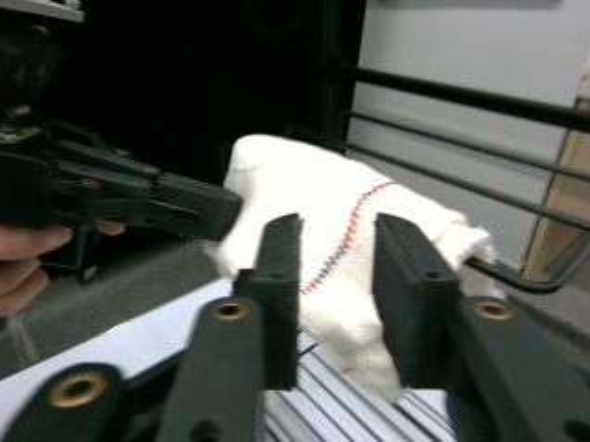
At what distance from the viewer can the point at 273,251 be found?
8.5cm

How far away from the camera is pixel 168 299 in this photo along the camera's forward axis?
56.45 inches

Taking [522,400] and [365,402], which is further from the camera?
[365,402]

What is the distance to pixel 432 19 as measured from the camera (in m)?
1.295

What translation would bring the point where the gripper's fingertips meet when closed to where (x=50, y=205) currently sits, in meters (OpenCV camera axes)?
(-0.108, -0.013, 0.047)

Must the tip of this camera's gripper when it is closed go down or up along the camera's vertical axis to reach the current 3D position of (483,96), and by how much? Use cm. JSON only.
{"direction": "up", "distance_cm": 31.2}

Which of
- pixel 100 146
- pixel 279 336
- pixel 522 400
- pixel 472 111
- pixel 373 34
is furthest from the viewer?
pixel 373 34

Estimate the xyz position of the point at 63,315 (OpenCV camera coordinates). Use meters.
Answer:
(-0.780, 0.321, 1.362)

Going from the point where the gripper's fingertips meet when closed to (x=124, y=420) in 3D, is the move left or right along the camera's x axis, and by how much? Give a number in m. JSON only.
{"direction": "left", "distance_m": 0.036}

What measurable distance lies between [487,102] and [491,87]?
32.1 centimetres

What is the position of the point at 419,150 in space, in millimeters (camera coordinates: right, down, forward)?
(478, -272, 1525)

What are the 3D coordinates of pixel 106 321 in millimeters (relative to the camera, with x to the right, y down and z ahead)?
(-628, 334, 1342)

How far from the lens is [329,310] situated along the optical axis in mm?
152

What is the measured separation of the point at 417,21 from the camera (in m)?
1.337

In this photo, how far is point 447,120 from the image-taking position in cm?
139.7

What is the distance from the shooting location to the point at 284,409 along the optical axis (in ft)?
1.240

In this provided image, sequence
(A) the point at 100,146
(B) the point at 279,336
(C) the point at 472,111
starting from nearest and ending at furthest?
(B) the point at 279,336
(A) the point at 100,146
(C) the point at 472,111

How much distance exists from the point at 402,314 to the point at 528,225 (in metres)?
1.440

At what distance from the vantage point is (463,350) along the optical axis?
0.216 ft

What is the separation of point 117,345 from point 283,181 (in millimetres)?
359

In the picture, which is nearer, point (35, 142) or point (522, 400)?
point (522, 400)

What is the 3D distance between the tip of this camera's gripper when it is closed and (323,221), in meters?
0.057

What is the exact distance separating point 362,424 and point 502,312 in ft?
1.123

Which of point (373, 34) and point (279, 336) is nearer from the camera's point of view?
point (279, 336)

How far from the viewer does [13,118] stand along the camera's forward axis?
18.7 centimetres

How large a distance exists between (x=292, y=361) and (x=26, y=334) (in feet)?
5.012

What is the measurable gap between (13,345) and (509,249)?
65.38 inches
